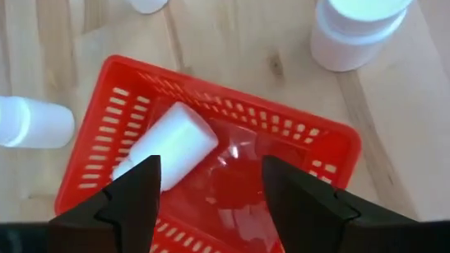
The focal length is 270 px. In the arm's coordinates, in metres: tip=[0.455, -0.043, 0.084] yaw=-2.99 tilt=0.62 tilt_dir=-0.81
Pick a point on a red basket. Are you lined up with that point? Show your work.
Red basket: at (197, 245)
Going straight down, the gripper lands at: (253, 165)
Offset right in the image ~ -0.037 m
Offset up in the image ~ -0.054 m
Image right, in the arm's axes = (cos(yaw), sin(yaw)) = (cos(-2.99), sin(-2.99)) = (-0.989, -0.151)
Image up, in the arm's axes = (-sin(yaw), cos(yaw)) = (0.151, -0.989)
Move = offset right * image right + offset up * image up = -0.037 * (-0.989, -0.151) + (-0.054) * (0.151, -0.989) = (0.028, 0.059) m
Goal = tip + move = (0.455, -0.043) + (0.028, 0.059) = (0.483, 0.016) m
Distance to move = sqrt(0.028**2 + 0.059**2) = 0.065 m
Lined up (within 0.02 m)? 0.065 >= 0.02, so no
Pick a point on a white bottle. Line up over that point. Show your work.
White bottle: at (9, 121)
Going straight down, the gripper lands at: (253, 165)
Offset right in the image ~ -0.159 m
Offset up in the image ~ 0.029 m
Image right, in the arm's axes = (cos(yaw), sin(yaw)) = (cos(-2.99), sin(-2.99)) = (-0.989, -0.151)
Image up, in the arm's axes = (-sin(yaw), cos(yaw)) = (0.151, -0.989)
Move = offset right * image right + offset up * image up = -0.159 * (-0.989, -0.151) + 0.029 * (0.151, -0.989) = (0.162, -0.005) m
Goal = tip + move = (0.455, -0.043) + (0.162, -0.005) = (0.617, -0.048) m
Distance to move = sqrt(0.162**2 + (-0.005)**2) = 0.162 m
Lined up to begin with (within 0.02 m)? 0.162 >= 0.02, so no
